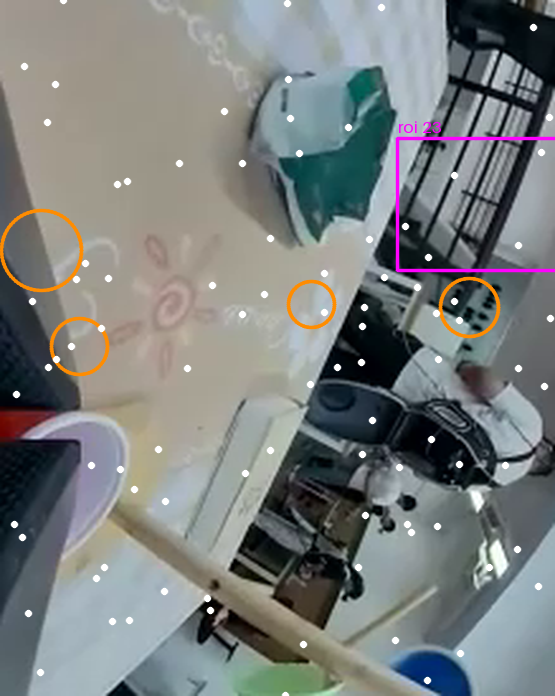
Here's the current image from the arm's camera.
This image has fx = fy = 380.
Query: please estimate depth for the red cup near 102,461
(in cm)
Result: roughly 15.5 centimeters
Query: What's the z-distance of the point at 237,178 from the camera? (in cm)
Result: roughly 28.1 centimeters
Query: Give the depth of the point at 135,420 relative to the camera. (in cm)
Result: roughly 27.4 centimeters
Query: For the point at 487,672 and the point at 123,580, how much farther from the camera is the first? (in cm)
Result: roughly 172.7 centimeters
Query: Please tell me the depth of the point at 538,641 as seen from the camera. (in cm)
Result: roughly 198.3 centimeters
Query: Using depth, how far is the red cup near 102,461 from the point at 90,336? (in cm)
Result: roughly 8.9 centimeters
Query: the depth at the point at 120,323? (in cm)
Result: roughly 23.4 centimeters
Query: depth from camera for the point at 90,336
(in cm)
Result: roughly 21.5 centimeters
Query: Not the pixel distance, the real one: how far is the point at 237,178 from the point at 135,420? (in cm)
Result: roughly 19.4 centimeters
